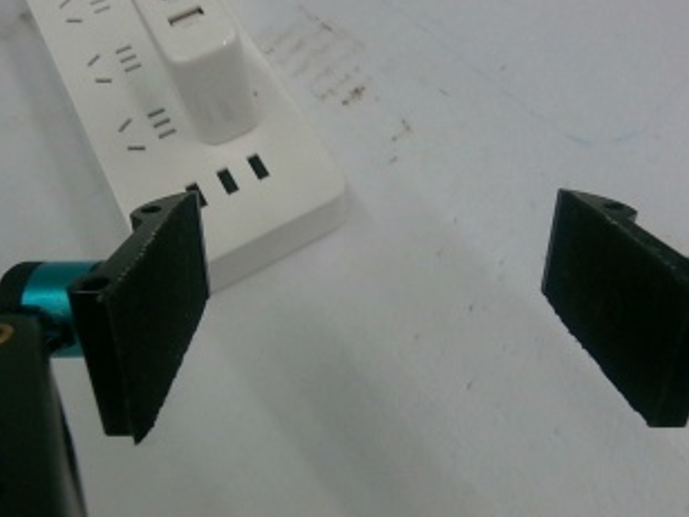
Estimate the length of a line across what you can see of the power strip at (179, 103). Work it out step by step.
True size ≈ 8.4 cm
Edge pixels: (94, 149), (262, 60)
Size in pixels = sqrt((262 - 94)^2 + (149 - 60)^2) = 190 px
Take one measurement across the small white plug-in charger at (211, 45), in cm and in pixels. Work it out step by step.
True size ≈ 2.5 cm
Edge pixels: (169, 66), (236, 34)
Size in pixels = sqrt((236 - 169)^2 + (66 - 34)^2) = 74 px
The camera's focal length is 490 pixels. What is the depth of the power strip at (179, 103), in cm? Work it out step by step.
Distance from the camera = focal length * true size / size in pixels = 490 * 8.4 / 190 = 21.7 cm
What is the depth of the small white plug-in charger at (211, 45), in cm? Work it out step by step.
Distance from the camera = focal length * true size / size in pixels = 490 * 2.5 / 74 = 16.6 cm
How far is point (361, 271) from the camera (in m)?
0.216
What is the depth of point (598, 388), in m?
0.198
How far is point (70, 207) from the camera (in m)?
0.226
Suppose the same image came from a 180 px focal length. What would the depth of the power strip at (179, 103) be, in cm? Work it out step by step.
Distance from the camera = focal length * true size / size in pixels = 180 * 8.4 / 190 = 8.0 cm
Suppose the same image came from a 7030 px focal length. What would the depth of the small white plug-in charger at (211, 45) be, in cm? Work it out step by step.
Distance from the camera = focal length * true size / size in pixels = 7030 * 2.5 / 74 = 237.5 cm
